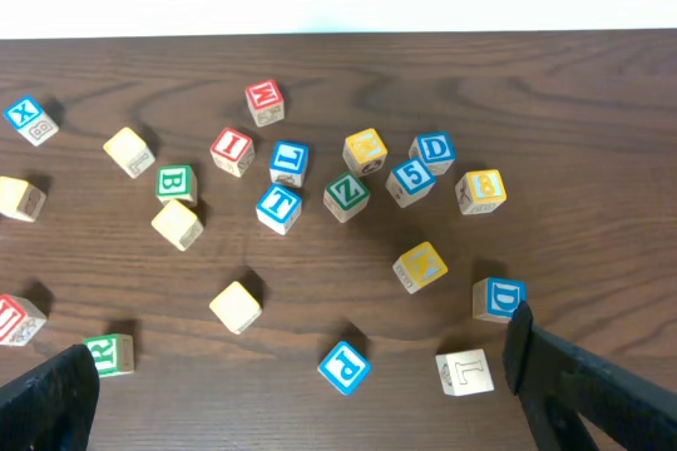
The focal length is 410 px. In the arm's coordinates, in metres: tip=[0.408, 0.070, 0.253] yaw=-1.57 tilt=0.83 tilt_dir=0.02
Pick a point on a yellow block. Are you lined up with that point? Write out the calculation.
Yellow block: at (235, 306)
Spot straight below the gripper: (299, 389)
Error right in the picture ≈ -0.052 m
Error up in the picture ≈ 0.062 m
Picture right, in the arm's axes = (cos(yaw), sin(yaw)) = (cos(-1.57), sin(-1.57)) = (0.001, -1.000)
Picture up, in the arm's axes = (-sin(yaw), cos(yaw)) = (1.000, 0.001)
Move = error right × picture right + error up × picture up = -0.052 × (0.001, -1.000) + 0.062 × (1.000, 0.001) = (0.062, 0.052) m
Goal = tip + move = (0.408, 0.070) + (0.062, 0.052) = (0.470, 0.122) m
Length of the move = √(0.062² + 0.052²) = 0.081 m
Lined up (within 0.02 m)? 0.081 ≥ 0.02, so no
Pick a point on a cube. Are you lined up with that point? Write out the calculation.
Cube: at (11, 321)
Spot straight below the gripper: (299, 389)
Error right in the picture ≈ -0.233 m
Error up in the picture ≈ 0.048 m
Picture right, in the arm's axes = (cos(yaw), sin(yaw)) = (cos(-1.57), sin(-1.57)) = (0.001, -1.000)
Picture up, in the arm's axes = (-sin(yaw), cos(yaw)) = (1.000, 0.001)
Move = error right × picture right + error up × picture up = -0.233 × (0.001, -1.000) + 0.048 × (1.000, 0.001) = (0.048, 0.233) m
Goal = tip + move = (0.408, 0.070) + (0.048, 0.233) = (0.456, 0.303) m
Length of the move = √(0.048² + 0.233²) = 0.238 m
Lined up (within 0.02 m)? 0.238 ≥ 0.02, so no
